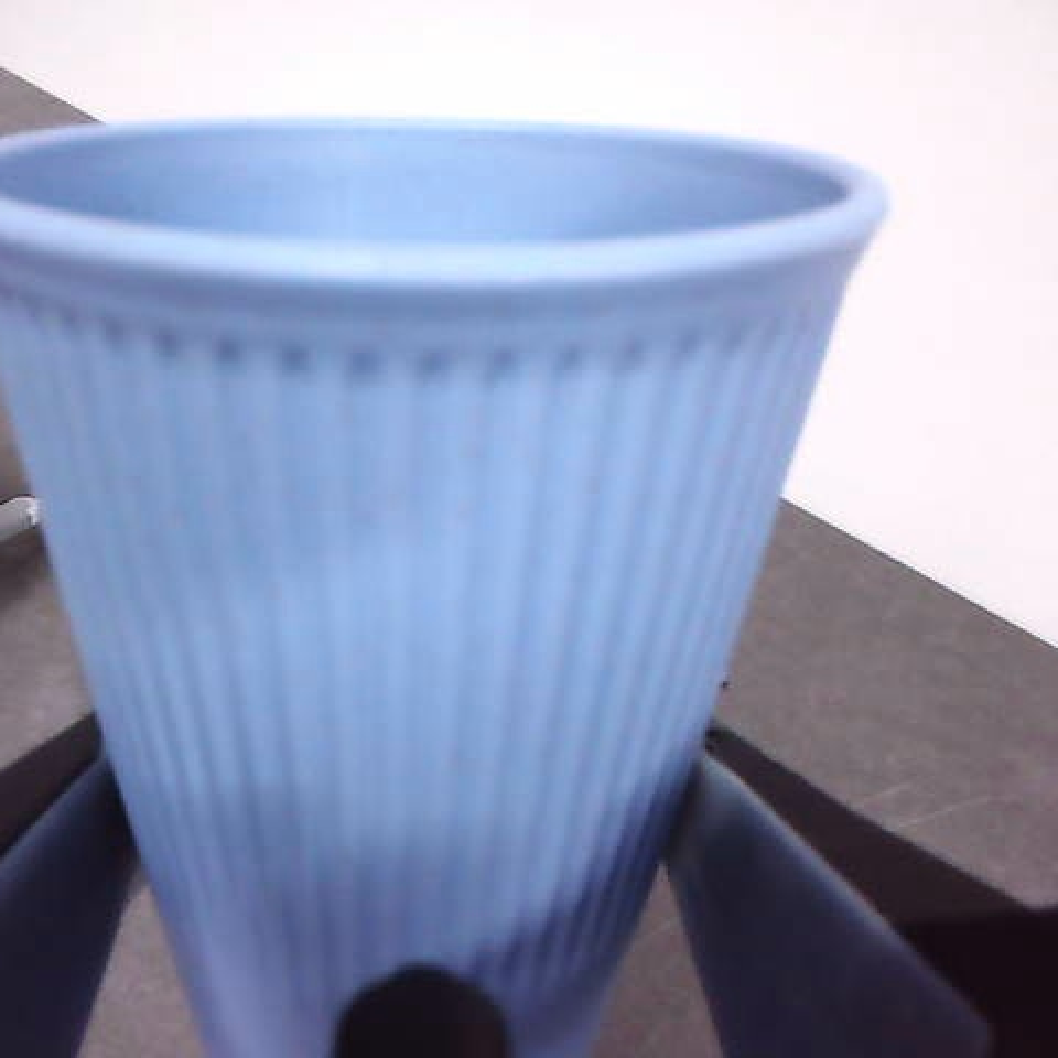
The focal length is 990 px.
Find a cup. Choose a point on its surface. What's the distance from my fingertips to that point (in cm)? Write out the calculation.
Where the fingertips would meet: at (404, 717), depth ~ 13.4 cm
Cup: at (411, 417), depth ~ 6.2 cm
Ahead = object depth - fingertip depth = 6.2 - 13.4 = -7.2 cm
Right of the fingertips ~ 0.0 cm
Down from the fingertips ~ -3.3 cm
Straight-line distance = sqrt(ahead**2 + right**2 + down**2) = sqrt((-7.2)**2 + 0.0**2 + (-3.3)**2) = 7.9 cm
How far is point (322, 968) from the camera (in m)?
0.093
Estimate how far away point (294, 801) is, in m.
0.082
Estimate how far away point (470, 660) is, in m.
0.073
